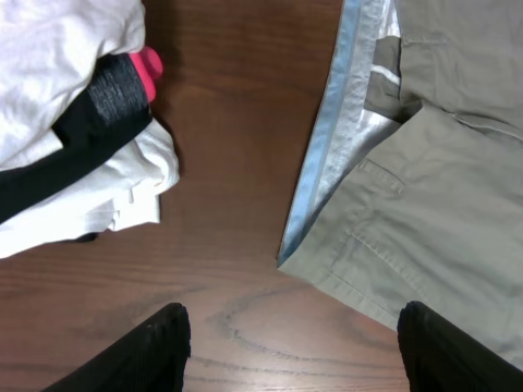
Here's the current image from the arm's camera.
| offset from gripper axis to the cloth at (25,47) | left by 6.4 inches and up by 2.4 inches |
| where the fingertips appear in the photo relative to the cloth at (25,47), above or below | below |
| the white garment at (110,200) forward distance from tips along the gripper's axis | 7.4 inches |
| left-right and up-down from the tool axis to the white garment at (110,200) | left by 6.0 inches and down by 2.3 inches |
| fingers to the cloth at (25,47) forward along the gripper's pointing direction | 6.2 inches |
